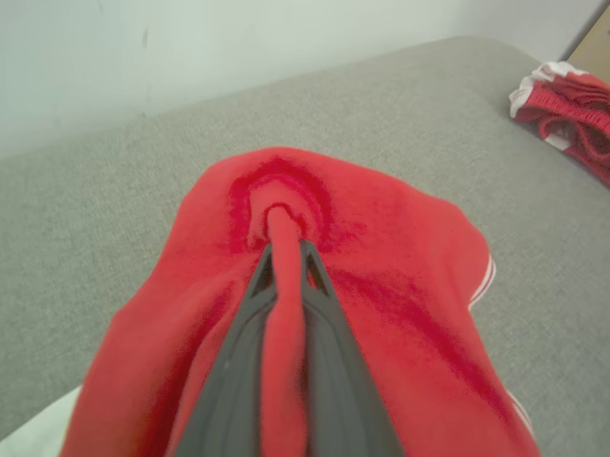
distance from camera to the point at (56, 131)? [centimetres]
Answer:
Depth: 32.6 centimetres.
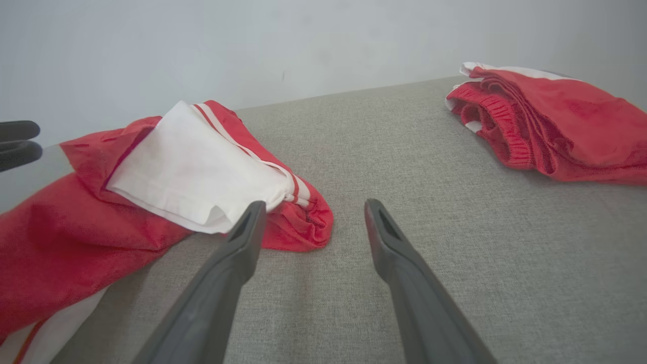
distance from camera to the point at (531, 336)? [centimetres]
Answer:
Depth: 12.6 centimetres.
